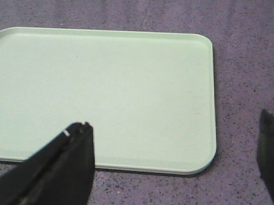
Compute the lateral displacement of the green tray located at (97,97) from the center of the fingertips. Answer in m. Left: 0.099 m
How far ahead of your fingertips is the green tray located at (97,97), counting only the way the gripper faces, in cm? 25.9 cm
